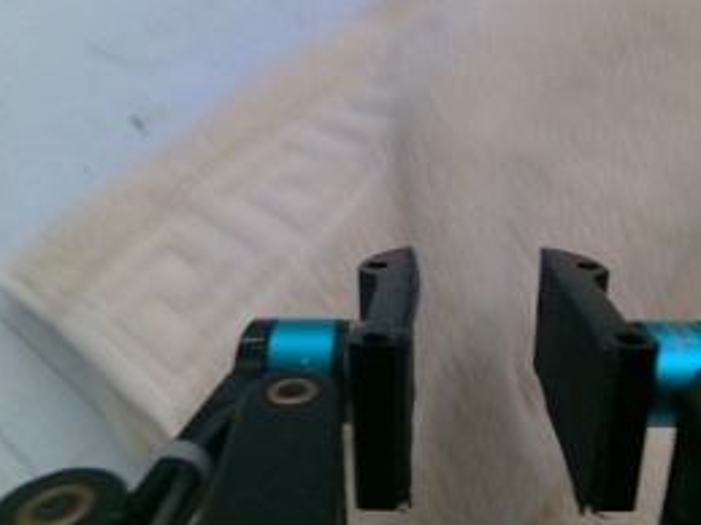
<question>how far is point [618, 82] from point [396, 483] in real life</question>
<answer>roughly 6.1 inches</answer>
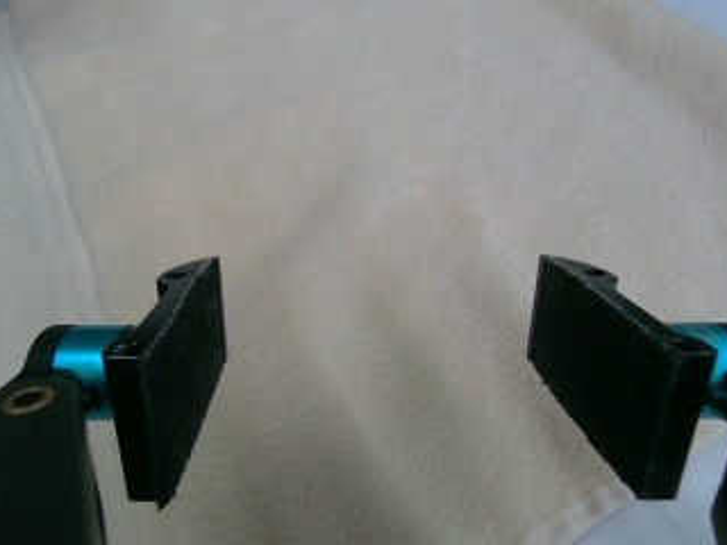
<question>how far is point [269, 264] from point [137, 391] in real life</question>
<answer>roughly 4.6 inches</answer>
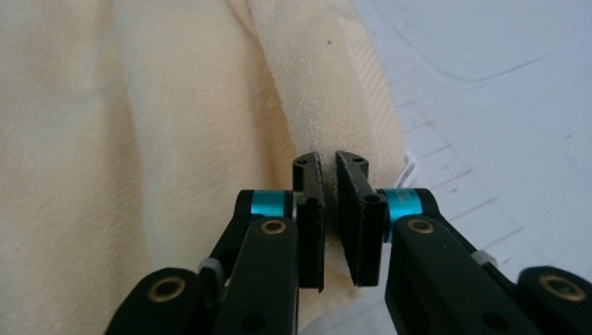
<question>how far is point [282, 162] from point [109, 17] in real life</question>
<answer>roughly 8.4 inches</answer>
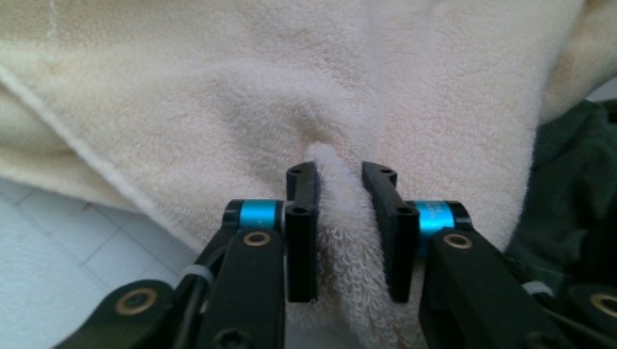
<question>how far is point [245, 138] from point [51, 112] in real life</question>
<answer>roughly 3.1 inches</answer>
